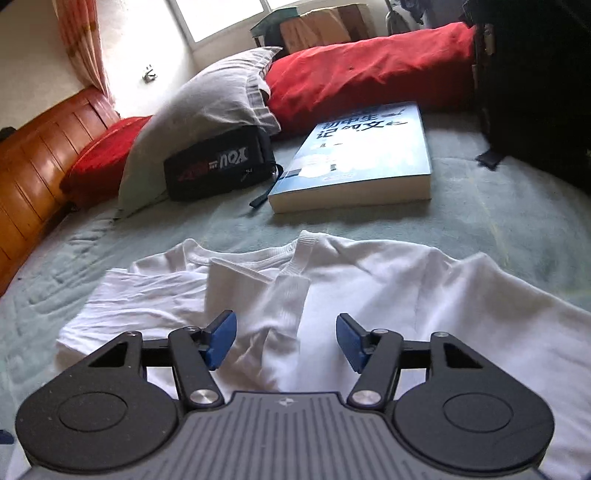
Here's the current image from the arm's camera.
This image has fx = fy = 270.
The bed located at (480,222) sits 19.7cm from the camera.
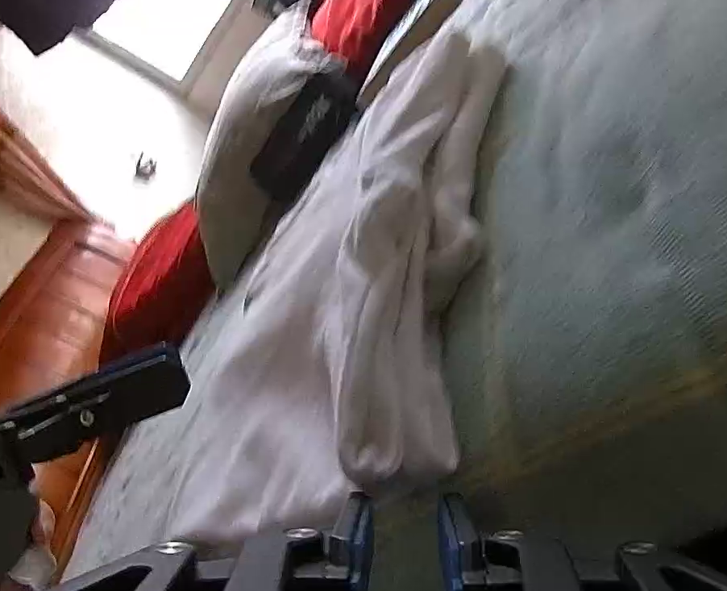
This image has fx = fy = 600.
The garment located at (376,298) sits 19.1cm from the camera.
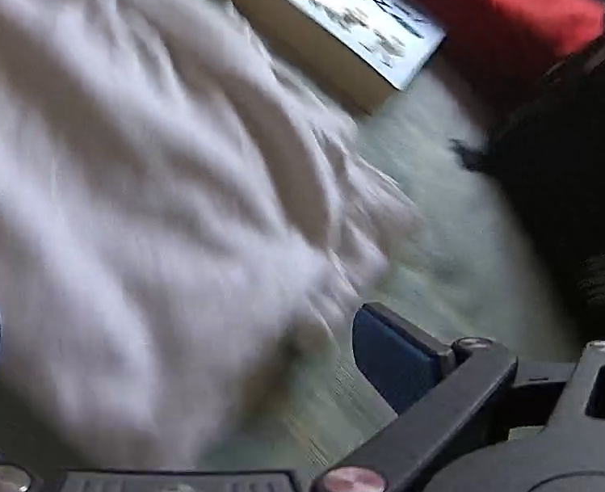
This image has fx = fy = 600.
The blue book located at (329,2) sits 47.0cm from the camera.
